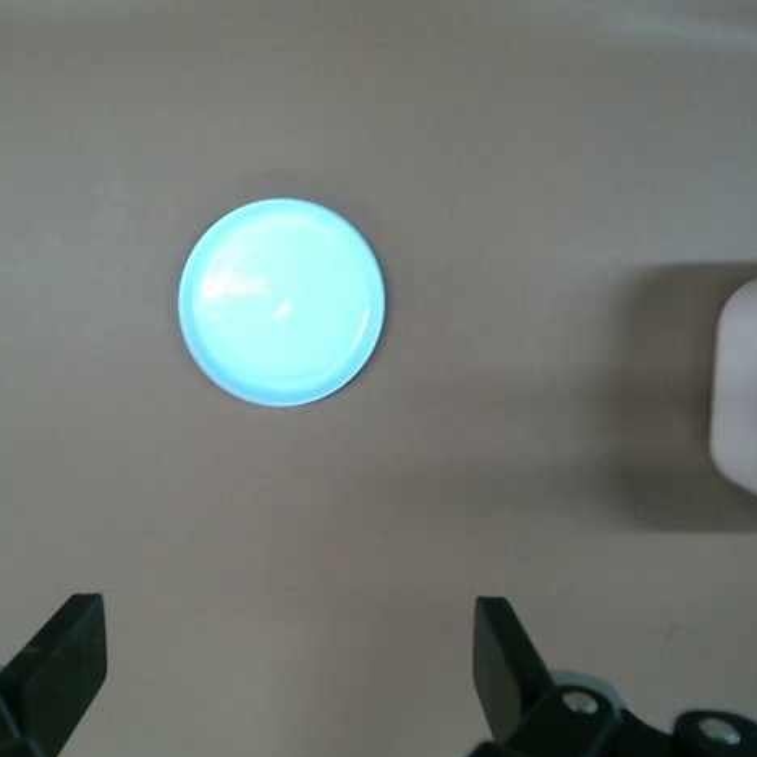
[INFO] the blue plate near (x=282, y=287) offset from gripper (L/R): left 33 millimetres
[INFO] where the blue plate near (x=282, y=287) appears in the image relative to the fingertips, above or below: above
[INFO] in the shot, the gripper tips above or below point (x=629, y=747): above
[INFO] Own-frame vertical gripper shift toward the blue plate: up
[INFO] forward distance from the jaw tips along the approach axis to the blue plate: 424 millimetres
